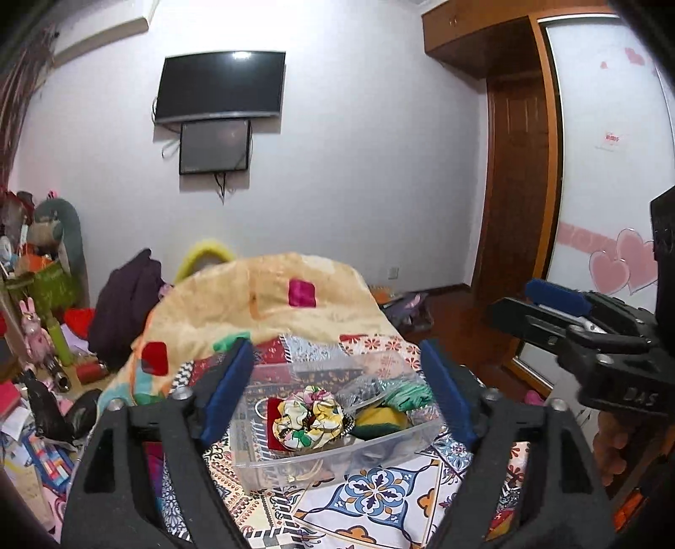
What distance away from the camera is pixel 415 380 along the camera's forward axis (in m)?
0.332

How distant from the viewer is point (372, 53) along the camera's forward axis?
1.290m

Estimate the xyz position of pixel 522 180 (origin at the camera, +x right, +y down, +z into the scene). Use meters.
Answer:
(1.420, -0.709, 1.533)

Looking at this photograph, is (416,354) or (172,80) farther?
(172,80)

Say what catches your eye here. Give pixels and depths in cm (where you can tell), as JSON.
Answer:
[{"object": "patterned bedsheet", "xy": [380, 490], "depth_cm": 22.0}, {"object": "clear plastic box", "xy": [304, 469]}, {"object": "yellow quilt", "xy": [274, 296], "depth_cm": 72.5}, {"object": "wardrobe", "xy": [612, 169]}, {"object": "green cloth", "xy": [407, 397], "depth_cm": 26.3}, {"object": "yellow-green sponge", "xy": [380, 420], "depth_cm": 26.1}]

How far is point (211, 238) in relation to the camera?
1369 mm

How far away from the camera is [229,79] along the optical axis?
1021 millimetres

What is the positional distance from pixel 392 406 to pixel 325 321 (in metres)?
0.436

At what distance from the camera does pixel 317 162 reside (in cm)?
145.0

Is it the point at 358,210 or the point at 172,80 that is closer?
the point at 172,80

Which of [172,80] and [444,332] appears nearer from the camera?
[172,80]

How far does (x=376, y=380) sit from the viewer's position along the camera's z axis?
0.304 m

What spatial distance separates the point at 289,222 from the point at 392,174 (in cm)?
76.7

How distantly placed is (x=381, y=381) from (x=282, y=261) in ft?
1.911

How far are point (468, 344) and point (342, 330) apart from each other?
1.201 m

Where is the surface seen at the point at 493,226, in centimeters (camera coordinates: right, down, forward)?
(132.3, -39.9, 189.5)

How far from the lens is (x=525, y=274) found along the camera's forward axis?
1.600 meters

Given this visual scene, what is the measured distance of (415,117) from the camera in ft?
5.127
